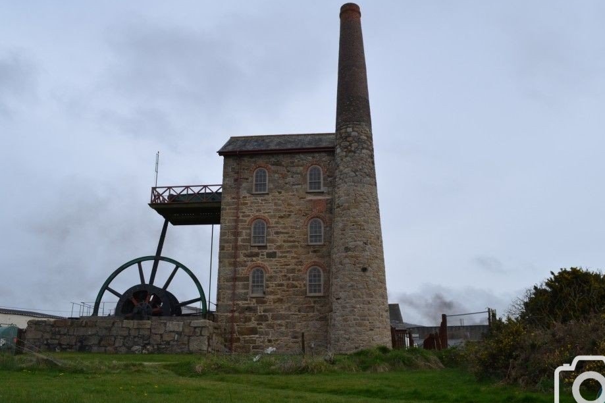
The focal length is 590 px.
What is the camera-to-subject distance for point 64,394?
883cm

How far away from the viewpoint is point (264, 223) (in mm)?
25322

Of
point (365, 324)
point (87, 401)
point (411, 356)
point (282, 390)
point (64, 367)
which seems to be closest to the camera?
point (87, 401)

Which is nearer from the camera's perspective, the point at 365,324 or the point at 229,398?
the point at 229,398

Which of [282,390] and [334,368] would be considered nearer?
[282,390]

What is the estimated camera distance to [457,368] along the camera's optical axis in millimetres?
16702

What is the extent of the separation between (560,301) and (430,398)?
5517 mm

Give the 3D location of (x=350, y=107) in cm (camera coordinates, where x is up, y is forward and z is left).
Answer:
(382, 2394, -196)

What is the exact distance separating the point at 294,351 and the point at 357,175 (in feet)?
24.2

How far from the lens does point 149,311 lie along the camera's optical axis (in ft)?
88.1

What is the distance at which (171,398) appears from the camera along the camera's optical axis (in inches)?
350

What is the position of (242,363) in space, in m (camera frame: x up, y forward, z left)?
(-4.44, 16.17, 1.65)

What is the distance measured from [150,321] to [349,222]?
8.91m

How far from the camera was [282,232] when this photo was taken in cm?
2513

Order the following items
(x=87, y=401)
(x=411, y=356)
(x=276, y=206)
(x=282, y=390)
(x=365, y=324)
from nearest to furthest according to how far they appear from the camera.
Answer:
(x=87, y=401) < (x=282, y=390) < (x=411, y=356) < (x=365, y=324) < (x=276, y=206)

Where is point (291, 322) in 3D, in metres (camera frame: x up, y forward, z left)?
(-4.94, 24.07, 0.46)

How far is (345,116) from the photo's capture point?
23.9 meters

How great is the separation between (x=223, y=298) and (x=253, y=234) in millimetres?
2982

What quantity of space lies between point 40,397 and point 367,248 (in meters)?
15.1

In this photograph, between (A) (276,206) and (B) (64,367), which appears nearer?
(B) (64,367)

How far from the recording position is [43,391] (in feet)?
31.4

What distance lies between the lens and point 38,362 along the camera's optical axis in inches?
575

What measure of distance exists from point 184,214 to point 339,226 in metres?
9.28
